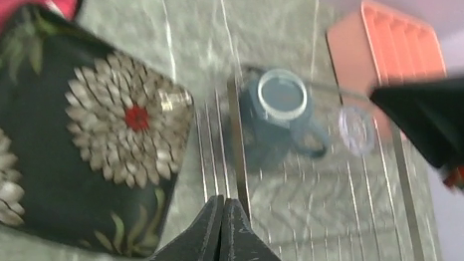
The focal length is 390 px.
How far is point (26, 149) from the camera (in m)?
0.33
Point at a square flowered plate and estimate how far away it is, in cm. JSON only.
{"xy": [60, 147], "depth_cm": 34.8}
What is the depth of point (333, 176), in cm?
61.9
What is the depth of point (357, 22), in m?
0.64
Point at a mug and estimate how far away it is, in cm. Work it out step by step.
Location: (275, 100)
Edge pixels: (276, 69), (288, 154)
Apparent size = √((288 − 276)² + (154 − 69)²) = 86 px
True size ≈ 8.4 cm
Depth = focal length × true size / apparent size = 390 × 8.4 / 86 = 38.1 cm
